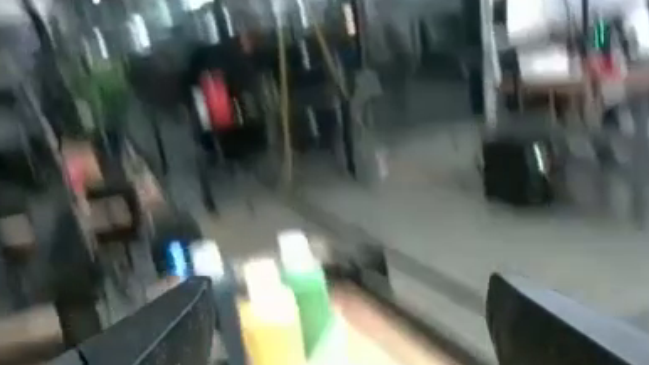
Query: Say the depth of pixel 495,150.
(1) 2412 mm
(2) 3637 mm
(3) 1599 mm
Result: (2)
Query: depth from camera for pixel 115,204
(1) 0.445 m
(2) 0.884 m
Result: (1)
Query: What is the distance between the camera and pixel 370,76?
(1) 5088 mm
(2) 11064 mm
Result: (1)
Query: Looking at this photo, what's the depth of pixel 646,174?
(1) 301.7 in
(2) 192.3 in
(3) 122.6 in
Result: (3)
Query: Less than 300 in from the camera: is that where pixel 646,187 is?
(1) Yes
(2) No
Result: (1)
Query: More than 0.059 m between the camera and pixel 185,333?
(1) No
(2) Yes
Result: (2)
